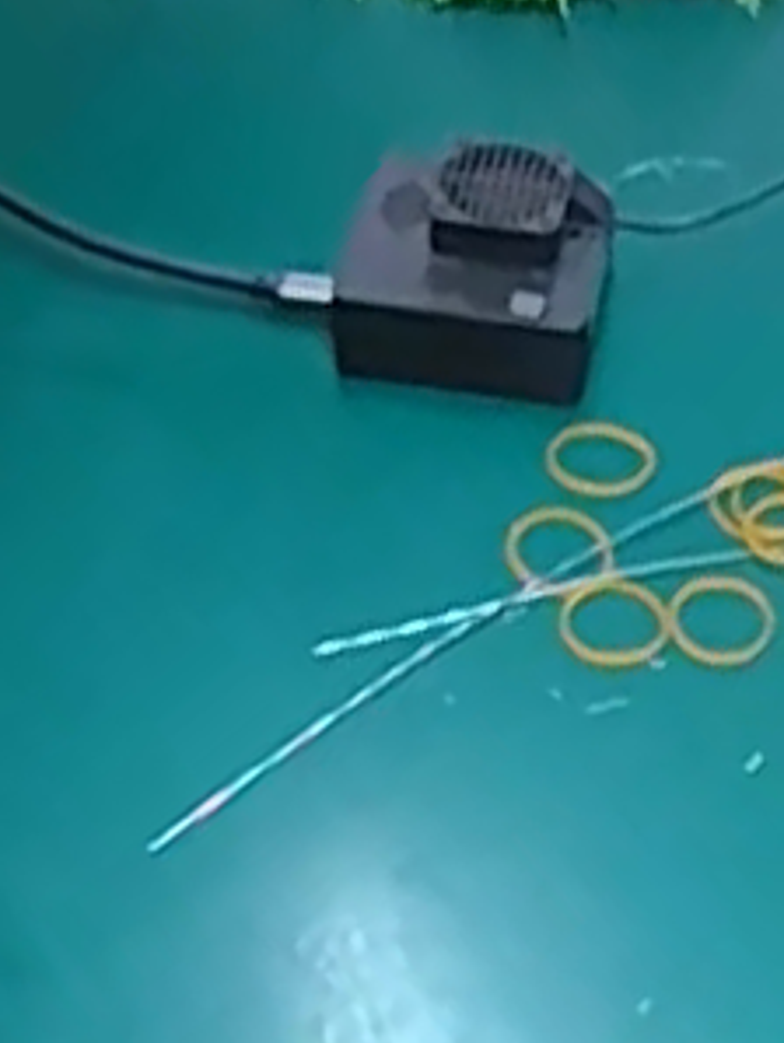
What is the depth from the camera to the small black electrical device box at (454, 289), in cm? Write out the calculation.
Opposite edges: (332, 273), (610, 273)
True size across the view ≈ 8.7 cm
Size in pixels = 610 - 332 = 278 px
Focal length ≈ 2130 px
Depth = focal length × true size / size in pixels = 2130 × 8.7 / 278 = 66.7 cm
